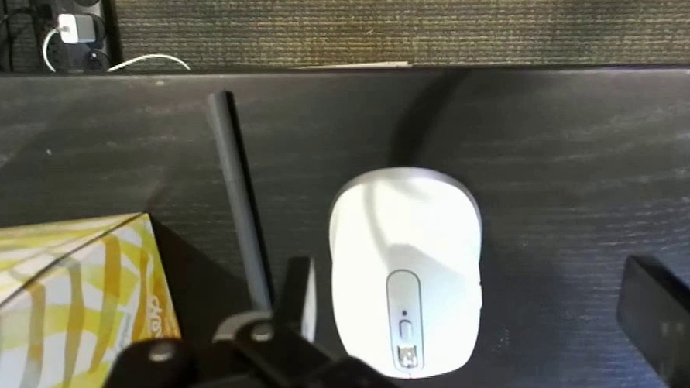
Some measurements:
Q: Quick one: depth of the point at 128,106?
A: It's roughly 242 mm from the lens.
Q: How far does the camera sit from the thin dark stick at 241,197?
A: 242 mm.
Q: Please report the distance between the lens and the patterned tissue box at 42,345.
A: That's 177 mm.
